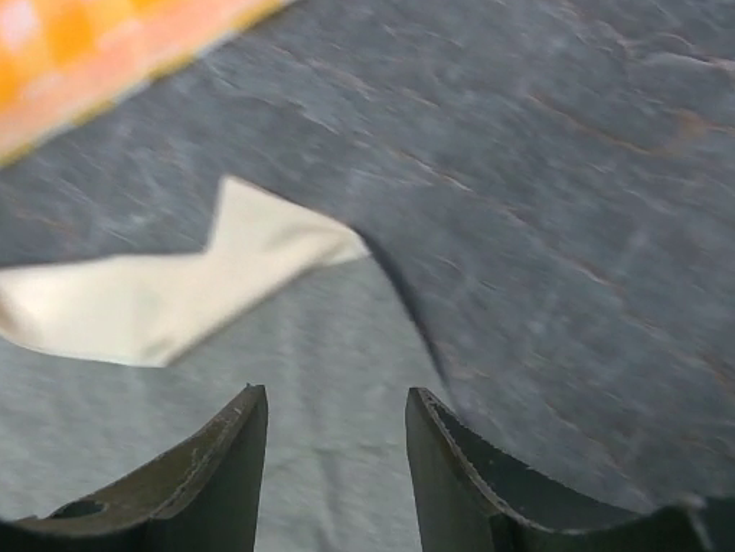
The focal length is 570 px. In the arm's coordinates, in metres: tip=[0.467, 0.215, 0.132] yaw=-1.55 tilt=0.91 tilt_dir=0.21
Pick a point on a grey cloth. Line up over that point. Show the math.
Grey cloth: pixel (5, 428)
Where the gripper would land: (395, 371)
Error right in the picture ≈ -0.225 m
Error up in the picture ≈ -0.035 m
Picture right, in the arm's axes = (cos(yaw), sin(yaw)) = (cos(-1.55), sin(-1.55)) = (0.021, -1.000)
Picture up, in the arm's axes = (-sin(yaw), cos(yaw)) = (1.000, 0.021)
Move = error right × picture right + error up × picture up = -0.225 × (0.021, -1.000) + (-0.035) × (1.000, 0.021) = (-0.040, 0.224) m
Target = tip + move = (0.467, 0.215) + (-0.040, 0.224) = (0.427, 0.439) m
Length of the move = √((-0.040)² + 0.224²) = 0.228 m
Lined up before the move (within 0.02 m)? 0.228 ≥ 0.02, so no
